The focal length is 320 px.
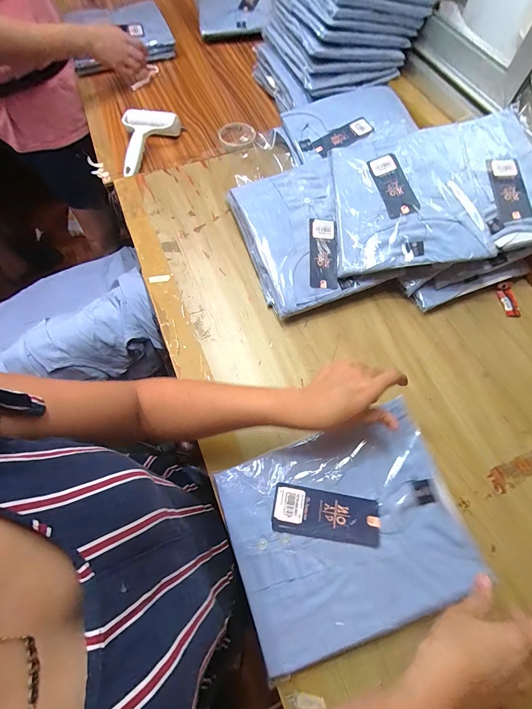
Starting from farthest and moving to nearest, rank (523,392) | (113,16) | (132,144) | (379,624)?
(113,16)
(132,144)
(523,392)
(379,624)

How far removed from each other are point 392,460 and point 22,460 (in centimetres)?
35.5

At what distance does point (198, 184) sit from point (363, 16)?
0.439 m

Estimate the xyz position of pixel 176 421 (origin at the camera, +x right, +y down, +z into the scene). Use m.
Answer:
(-0.093, 0.070, 0.331)

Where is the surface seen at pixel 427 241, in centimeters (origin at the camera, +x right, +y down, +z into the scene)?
(24.2, -16.9, 47.7)

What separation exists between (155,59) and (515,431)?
1.166 metres

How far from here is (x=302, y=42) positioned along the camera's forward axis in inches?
25.73

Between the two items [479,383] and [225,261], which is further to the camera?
[225,261]

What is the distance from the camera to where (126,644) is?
185 millimetres

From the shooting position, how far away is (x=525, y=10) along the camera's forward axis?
50.1 cm

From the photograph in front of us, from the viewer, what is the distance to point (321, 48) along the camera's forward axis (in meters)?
0.618

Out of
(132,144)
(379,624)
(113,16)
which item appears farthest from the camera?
(113,16)

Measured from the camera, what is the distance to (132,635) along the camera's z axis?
0.190 metres

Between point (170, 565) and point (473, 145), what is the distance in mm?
719

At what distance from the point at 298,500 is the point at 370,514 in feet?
0.270

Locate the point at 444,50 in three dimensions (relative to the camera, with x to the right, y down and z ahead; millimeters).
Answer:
(349, -595, 622)

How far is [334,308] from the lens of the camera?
0.522 meters

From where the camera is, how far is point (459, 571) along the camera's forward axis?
34.0cm

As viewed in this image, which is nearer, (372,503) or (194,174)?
(372,503)

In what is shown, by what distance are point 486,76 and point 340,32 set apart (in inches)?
11.02

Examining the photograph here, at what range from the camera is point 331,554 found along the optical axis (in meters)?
0.350

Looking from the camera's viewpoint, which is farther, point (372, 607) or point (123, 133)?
point (123, 133)

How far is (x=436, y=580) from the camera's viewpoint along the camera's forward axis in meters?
0.337
